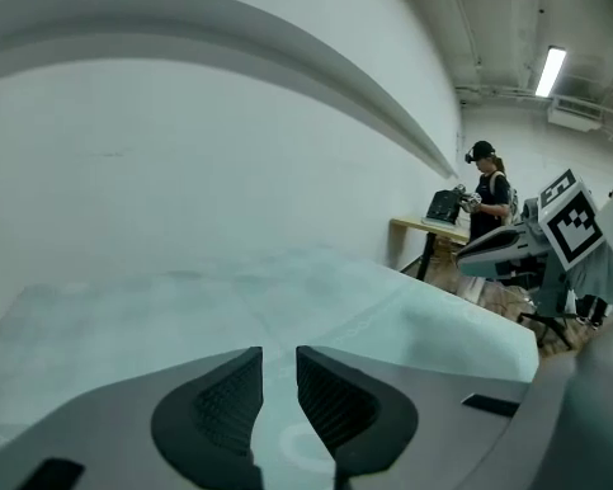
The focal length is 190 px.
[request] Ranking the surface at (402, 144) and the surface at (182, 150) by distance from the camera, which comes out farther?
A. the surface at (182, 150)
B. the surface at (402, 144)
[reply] B
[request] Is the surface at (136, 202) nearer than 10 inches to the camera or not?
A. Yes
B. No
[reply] B
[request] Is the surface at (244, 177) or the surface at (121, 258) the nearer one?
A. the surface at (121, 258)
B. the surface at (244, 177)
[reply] A
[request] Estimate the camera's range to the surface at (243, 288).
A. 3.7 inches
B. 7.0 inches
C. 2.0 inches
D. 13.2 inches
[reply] D
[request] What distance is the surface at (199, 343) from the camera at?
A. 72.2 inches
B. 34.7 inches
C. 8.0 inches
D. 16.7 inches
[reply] C
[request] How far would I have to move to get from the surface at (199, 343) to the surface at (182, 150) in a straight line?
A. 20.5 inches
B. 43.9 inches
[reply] A
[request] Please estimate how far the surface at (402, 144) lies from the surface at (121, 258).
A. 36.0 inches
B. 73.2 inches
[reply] B
